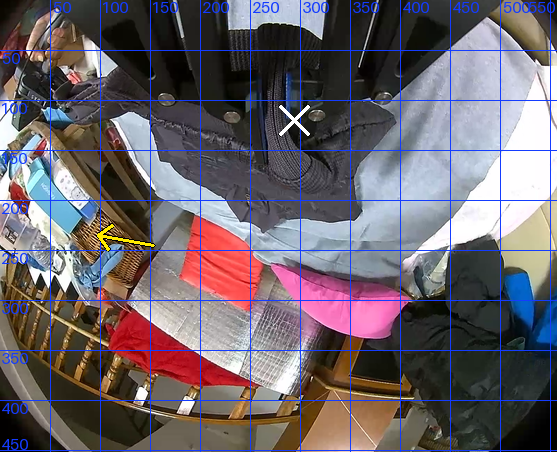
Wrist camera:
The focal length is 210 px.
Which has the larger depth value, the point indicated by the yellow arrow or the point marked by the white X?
the point indicated by the yellow arrow
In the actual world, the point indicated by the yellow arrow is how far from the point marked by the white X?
around 971 millimeters
